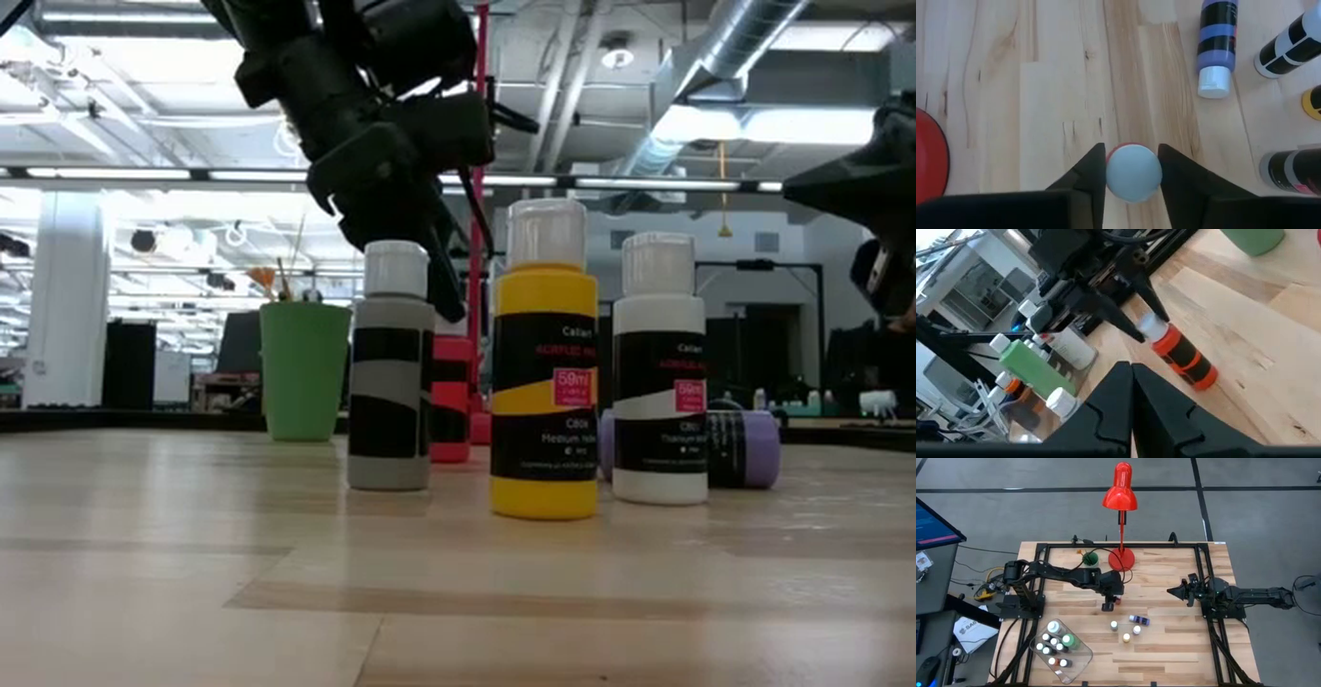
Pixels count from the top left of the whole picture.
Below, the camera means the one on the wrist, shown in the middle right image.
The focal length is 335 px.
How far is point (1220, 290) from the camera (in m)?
0.475
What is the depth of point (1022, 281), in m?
4.996
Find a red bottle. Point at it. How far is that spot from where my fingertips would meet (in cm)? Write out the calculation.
Where the fingertips would meet: pixel (1134, 376), depth ≈ 10.9 cm
Red bottle: pixel (1184, 356), depth ≈ 33.7 cm
Ahead = object depth - fingertip depth = 33.7 - 10.9 = 22.8 cm
Right of the fingertips ≈ 7.3 cm
Down from the fingertips ≈ 1.9 cm
Straight-line distance = sqrt(ahead^2 + right^2 + down^2) = sqrt(22.8^2 + 7.3^2 + 1.9^2) = 24.0 cm
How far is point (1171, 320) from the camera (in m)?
0.520
